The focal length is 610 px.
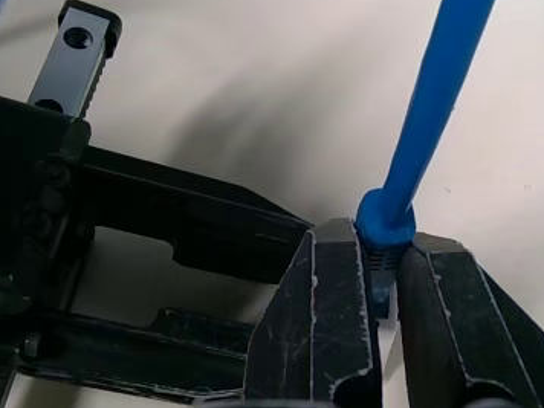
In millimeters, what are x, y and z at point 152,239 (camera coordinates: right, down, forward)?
(-31, 9, 161)

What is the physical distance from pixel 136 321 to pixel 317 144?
2.58 inches

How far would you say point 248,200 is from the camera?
0.14 m

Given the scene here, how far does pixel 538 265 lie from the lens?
144mm

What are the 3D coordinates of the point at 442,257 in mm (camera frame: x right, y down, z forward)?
(26, 8, 91)

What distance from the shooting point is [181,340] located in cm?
12.6

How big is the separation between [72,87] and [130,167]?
2.7 cm

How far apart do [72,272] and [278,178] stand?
0.06 m

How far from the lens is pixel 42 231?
0.12 m

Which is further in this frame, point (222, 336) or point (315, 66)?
point (315, 66)

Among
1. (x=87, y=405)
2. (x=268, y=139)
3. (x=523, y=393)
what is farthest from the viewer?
(x=268, y=139)

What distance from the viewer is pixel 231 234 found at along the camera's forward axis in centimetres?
14.2

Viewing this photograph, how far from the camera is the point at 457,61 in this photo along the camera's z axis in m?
0.07

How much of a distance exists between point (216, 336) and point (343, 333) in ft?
0.21

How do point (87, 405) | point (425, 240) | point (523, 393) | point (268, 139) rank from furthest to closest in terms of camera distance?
point (268, 139), point (87, 405), point (425, 240), point (523, 393)

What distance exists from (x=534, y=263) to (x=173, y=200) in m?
0.09

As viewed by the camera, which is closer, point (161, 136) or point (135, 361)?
point (135, 361)

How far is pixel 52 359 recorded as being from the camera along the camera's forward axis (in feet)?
0.39

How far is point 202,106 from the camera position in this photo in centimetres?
17.2

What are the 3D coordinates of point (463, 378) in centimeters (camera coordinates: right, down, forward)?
(2.1, 1.9, 6.5)

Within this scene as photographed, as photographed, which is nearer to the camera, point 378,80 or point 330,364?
point 330,364

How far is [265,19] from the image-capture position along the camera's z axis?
18.5 centimetres

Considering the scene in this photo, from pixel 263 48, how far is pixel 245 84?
14 millimetres
